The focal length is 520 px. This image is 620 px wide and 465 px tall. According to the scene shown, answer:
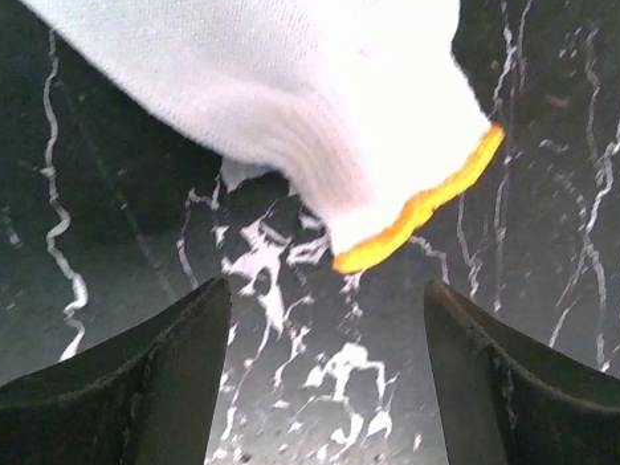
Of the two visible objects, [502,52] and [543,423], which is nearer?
[543,423]

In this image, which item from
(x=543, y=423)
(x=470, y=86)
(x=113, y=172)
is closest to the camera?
(x=543, y=423)

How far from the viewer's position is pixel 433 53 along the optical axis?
0.177 meters

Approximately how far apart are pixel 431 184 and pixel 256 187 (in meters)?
0.061

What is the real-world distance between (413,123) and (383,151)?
0.048 ft

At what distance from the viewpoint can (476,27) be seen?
188mm

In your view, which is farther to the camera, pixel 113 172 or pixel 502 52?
pixel 502 52

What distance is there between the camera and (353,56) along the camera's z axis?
0.169 metres

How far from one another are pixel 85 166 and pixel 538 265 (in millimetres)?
174

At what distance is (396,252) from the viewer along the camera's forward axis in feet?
0.633

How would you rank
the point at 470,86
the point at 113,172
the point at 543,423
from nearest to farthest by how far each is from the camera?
the point at 543,423, the point at 113,172, the point at 470,86

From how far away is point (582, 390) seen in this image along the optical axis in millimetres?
70

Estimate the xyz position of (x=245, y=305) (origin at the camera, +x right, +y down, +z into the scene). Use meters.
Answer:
(-0.022, 0.025, 0.181)

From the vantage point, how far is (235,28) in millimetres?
157

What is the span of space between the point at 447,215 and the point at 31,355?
15.0cm

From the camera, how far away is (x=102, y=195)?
164 mm

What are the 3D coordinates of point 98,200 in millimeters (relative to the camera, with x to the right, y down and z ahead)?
(-66, -10, 163)

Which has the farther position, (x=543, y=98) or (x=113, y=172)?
(x=543, y=98)

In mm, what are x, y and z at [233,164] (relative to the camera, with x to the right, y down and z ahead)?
(-25, -22, 172)

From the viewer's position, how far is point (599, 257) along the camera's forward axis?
0.219 m

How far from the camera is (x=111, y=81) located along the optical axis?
0.159 metres

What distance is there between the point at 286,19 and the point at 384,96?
40 millimetres

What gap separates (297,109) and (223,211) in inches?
1.63
